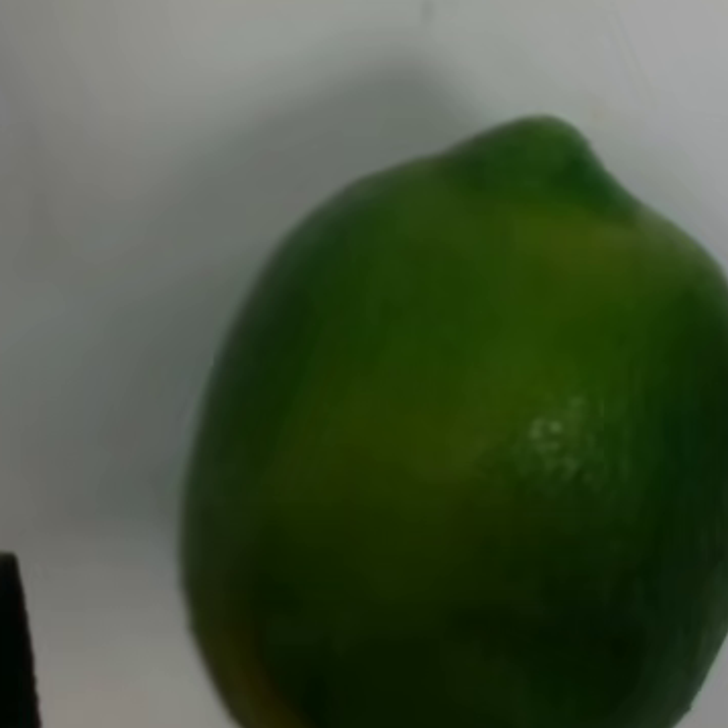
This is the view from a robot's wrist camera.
Where in the image do you see the lime, and how far from the camera (in centimeters)? -> <480, 478>, 11.7 centimetres
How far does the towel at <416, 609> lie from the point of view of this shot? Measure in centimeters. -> I don't see any towel in this image.
